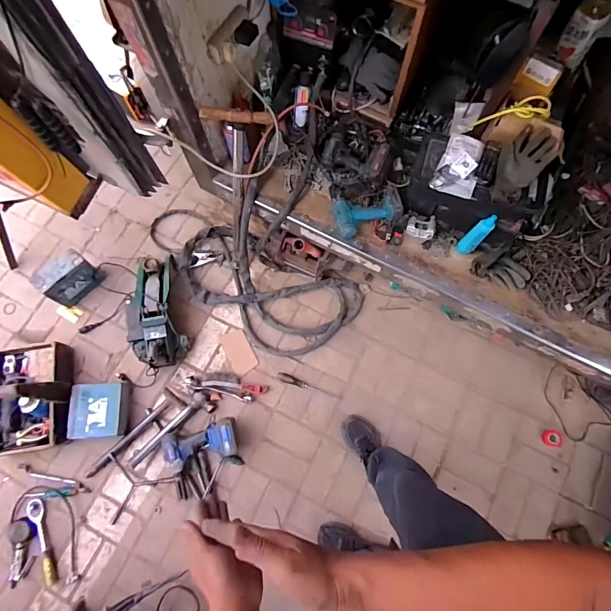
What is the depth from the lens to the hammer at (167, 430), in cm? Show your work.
Edges: (130, 468), (205, 394)
Physical span across the line of sight ≈ 35.6 cm
Span in the image = √((205 − 130)² + (468 − 394)²) = 105 px
Focal length ≈ 370 px
Depth = focal length × physical span / span in the image = 370 × 35.6 / 105 = 125.4 cm
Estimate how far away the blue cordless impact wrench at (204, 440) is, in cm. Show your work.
Edges: (162, 453), (236, 440)
Physical span across the line of sight ≈ 24.7 cm
Span in the image = √((236 − 162)² + (453 − 440)²) = 75 px
Depth = focal length × physical span / span in the image = 370 × 24.7 / 75 = 121.9 cm
